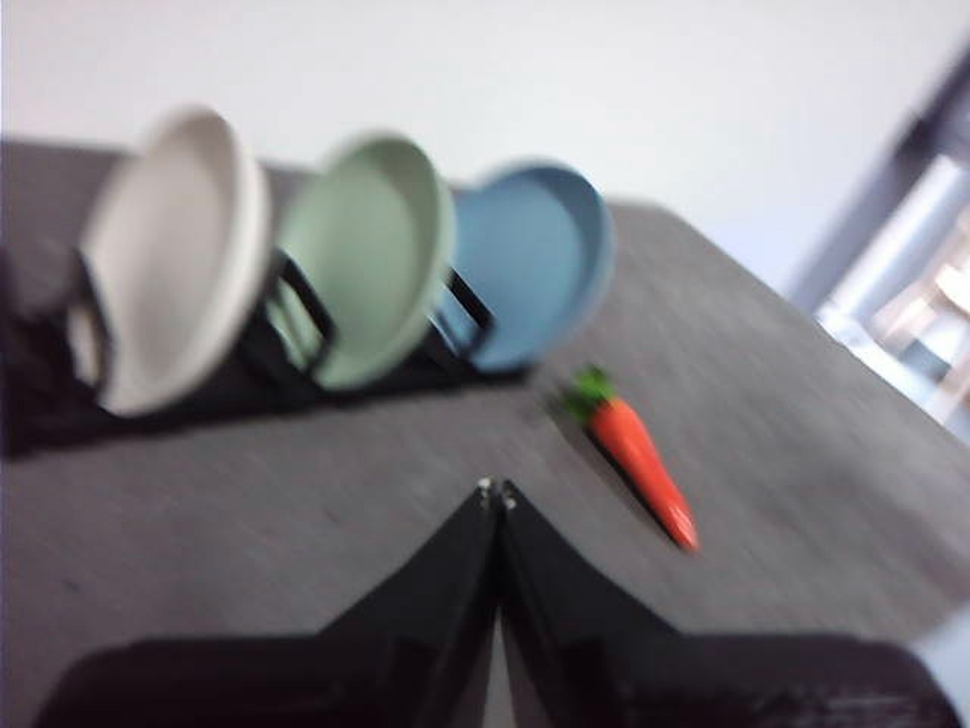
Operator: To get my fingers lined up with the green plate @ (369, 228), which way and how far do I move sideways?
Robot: 100mm to the left.
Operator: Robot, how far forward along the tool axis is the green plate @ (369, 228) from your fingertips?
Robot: ~431mm.
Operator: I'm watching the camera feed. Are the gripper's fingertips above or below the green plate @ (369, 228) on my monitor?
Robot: Below.
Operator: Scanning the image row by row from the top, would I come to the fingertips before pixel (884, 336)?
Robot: No.
